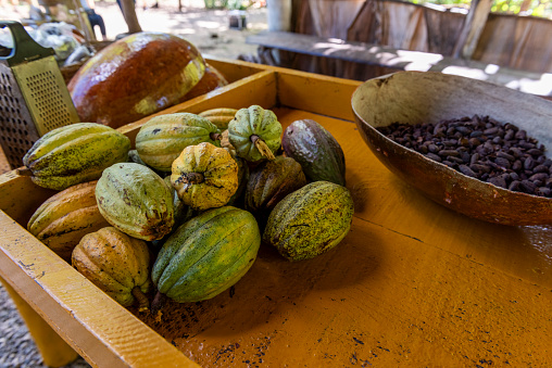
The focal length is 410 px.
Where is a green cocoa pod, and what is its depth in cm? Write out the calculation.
Position in the image: (205, 255)
Edge pixels: (152, 303), (254, 218)
Size in pixels = √((254 - 152)² + (303 - 218)²) = 133 px
Physical size ≈ 16.9 cm
Depth = focal length · physical size / size in pixels = 410 · 16.9 / 133 = 52.1 cm
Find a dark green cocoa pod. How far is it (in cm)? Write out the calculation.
Position in the image: (310, 220)
Edge pixels: (271, 244), (350, 194)
Size in pixels = √((350 - 271)² + (244 - 194)²) = 93 px
Physical size ≈ 13.2 cm
Depth = focal length · physical size / size in pixels = 410 · 13.2 / 93 = 58.2 cm
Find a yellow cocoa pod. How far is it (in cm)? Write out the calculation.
Position in the image: (115, 265)
Edge pixels: (83, 237), (148, 301)
Size in pixels = √((148 - 83)² + (301 - 237)²) = 91 px
Physical size ≈ 11.4 cm
Depth = focal length · physical size / size in pixels = 410 · 11.4 / 91 = 51.4 cm
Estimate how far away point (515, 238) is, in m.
0.66
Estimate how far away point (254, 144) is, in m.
0.61
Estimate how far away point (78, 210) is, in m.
0.57
